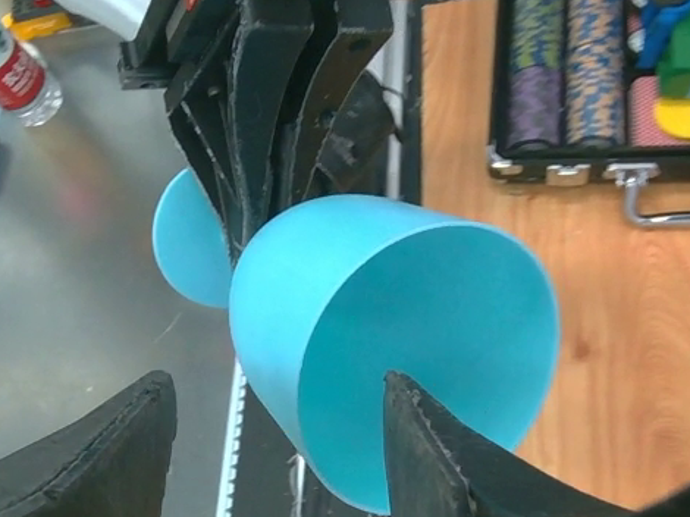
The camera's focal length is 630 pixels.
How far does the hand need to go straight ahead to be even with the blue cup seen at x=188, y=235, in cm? 12.9 cm
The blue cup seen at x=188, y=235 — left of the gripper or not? Yes
